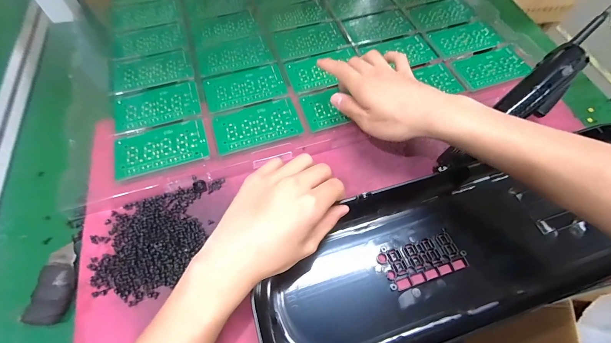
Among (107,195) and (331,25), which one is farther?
(331,25)

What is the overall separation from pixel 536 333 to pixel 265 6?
73.2 cm

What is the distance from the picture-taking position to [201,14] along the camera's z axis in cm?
48.1

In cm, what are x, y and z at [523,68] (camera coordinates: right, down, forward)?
(31.9, -15.1, 42.9)

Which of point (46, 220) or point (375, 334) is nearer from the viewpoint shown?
point (375, 334)

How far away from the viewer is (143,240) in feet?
0.967

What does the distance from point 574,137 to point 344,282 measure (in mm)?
231

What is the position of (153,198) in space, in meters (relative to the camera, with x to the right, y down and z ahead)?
(-0.168, 0.030, 0.324)

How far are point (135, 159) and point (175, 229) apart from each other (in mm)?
101

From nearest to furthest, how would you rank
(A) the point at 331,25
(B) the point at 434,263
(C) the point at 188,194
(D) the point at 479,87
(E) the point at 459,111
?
1. (E) the point at 459,111
2. (B) the point at 434,263
3. (C) the point at 188,194
4. (D) the point at 479,87
5. (A) the point at 331,25

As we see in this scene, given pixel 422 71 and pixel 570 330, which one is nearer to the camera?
pixel 422 71

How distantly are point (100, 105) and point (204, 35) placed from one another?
18.0 centimetres

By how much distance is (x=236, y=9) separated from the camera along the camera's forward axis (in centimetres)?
49.2

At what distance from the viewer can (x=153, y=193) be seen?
12.81 inches

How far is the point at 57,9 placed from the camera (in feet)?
1.486

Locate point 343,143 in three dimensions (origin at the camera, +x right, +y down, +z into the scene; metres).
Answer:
(0.048, -0.035, 0.368)

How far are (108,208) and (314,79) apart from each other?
299mm

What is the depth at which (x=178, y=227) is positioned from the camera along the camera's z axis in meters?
0.308

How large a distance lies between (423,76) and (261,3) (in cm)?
29.8

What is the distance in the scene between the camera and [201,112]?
1.233 feet

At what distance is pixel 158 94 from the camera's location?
1.270 feet

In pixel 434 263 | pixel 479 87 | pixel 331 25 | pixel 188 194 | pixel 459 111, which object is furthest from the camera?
pixel 331 25

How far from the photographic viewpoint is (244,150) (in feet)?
1.159
